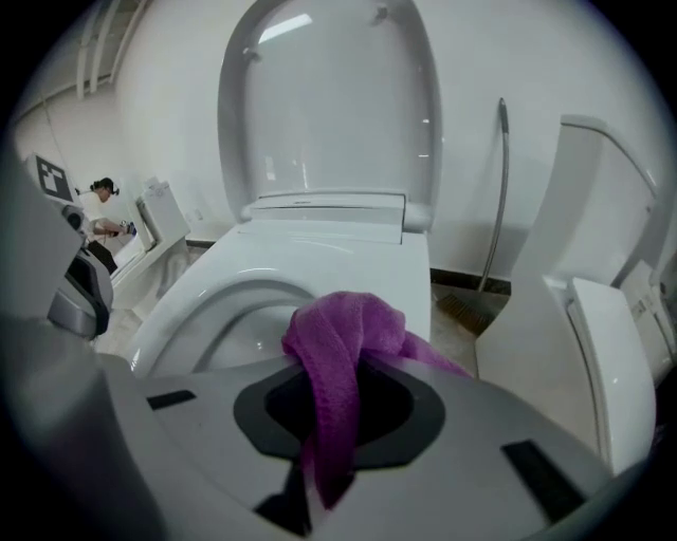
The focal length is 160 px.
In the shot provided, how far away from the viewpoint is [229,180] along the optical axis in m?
0.275

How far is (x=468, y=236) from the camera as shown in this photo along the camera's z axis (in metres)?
0.558

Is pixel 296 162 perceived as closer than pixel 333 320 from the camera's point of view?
No

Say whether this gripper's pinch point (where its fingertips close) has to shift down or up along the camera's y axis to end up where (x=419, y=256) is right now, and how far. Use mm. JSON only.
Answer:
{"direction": "up", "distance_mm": 70}

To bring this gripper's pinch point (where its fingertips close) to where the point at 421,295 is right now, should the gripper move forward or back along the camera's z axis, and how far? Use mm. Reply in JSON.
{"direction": "forward", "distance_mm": 54}

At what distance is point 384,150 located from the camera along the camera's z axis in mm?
226

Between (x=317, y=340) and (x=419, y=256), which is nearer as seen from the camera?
(x=317, y=340)

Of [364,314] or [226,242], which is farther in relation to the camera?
[226,242]

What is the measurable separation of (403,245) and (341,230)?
0.337 ft

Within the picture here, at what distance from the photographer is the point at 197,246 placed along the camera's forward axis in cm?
137.5

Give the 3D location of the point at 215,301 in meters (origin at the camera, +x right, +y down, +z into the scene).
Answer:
(-0.207, 0.053, 0.220)

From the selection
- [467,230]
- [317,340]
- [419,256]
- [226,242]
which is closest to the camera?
[317,340]

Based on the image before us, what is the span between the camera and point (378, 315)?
4.21 inches

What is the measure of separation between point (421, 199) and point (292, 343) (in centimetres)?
28.1

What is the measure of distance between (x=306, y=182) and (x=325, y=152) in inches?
2.75

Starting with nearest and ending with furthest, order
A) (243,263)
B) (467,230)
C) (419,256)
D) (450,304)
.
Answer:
(419,256), (243,263), (467,230), (450,304)

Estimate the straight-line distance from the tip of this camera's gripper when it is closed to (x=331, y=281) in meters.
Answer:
0.097

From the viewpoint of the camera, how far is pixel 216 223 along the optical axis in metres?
1.033

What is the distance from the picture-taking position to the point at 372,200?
0.852ft

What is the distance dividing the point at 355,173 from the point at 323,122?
0.369 feet

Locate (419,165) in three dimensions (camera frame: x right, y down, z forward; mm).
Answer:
(127, -170, 220)

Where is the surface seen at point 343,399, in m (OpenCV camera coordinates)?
(0.001, 0.072, 0.074)

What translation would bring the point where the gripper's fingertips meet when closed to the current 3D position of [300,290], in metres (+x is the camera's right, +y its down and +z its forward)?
(-0.048, -0.025, 0.104)

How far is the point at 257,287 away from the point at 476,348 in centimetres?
76.0

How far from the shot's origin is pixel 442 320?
59.5 centimetres

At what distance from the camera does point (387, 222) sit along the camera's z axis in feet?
0.829

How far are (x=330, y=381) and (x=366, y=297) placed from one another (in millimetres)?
60
